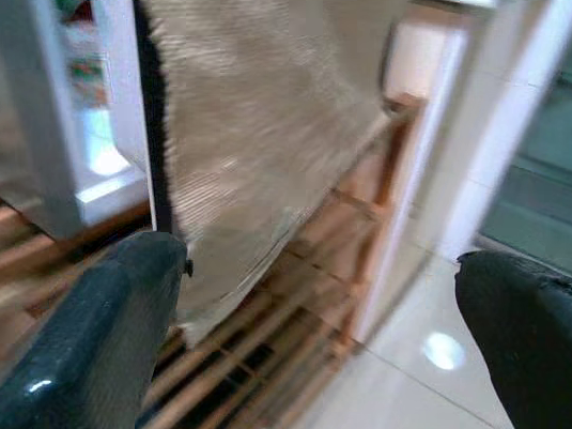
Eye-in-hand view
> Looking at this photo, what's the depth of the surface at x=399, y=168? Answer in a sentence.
The distance between the lens and the surface at x=399, y=168 is 700 mm.
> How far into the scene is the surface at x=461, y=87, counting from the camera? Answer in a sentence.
The surface at x=461, y=87 appears at a camera distance of 713 mm.
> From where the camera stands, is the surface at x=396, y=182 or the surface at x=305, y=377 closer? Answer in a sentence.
In this photo, of the surface at x=396, y=182 and the surface at x=305, y=377, the one closer to the camera is the surface at x=396, y=182.
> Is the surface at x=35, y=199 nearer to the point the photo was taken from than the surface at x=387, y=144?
Yep
